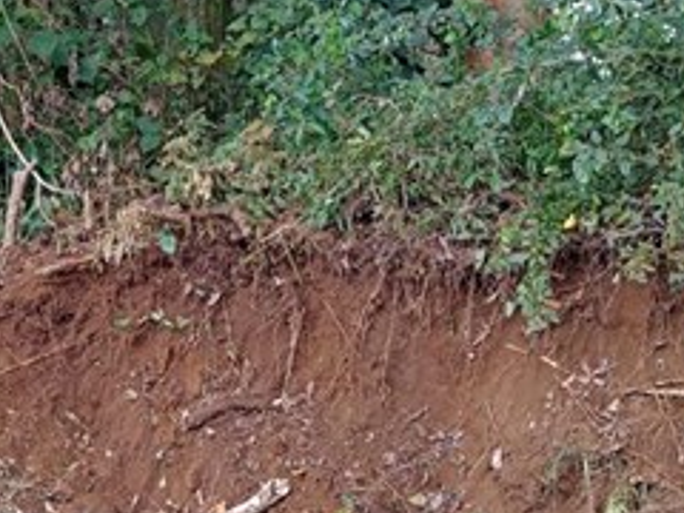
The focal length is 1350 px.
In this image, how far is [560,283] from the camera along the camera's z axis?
6242 millimetres

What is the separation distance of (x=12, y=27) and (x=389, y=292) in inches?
111

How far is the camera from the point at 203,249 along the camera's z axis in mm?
6811

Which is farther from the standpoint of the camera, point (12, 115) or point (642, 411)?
point (12, 115)

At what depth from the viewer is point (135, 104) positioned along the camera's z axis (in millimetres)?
7853

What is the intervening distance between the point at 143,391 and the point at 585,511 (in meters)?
2.15

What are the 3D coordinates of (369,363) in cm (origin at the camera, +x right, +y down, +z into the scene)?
(12, 50, 642)

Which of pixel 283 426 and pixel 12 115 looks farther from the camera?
pixel 12 115

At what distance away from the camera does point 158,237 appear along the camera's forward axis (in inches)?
268

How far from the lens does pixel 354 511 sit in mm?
5815

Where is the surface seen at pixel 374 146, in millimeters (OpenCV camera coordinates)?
(147, -517, 6523)

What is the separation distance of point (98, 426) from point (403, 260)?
1659 millimetres

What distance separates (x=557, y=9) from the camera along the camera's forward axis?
6.67 meters

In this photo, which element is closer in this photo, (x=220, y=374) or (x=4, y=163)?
(x=220, y=374)

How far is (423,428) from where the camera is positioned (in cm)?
624

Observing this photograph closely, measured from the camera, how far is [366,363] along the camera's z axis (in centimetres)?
642

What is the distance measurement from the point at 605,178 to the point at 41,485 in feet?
9.39

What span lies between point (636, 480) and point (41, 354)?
2883 millimetres

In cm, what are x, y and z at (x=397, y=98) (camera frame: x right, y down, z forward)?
(26, -77, 679)

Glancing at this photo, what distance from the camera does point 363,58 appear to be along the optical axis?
7336 mm

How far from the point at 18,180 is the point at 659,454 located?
3.83 m
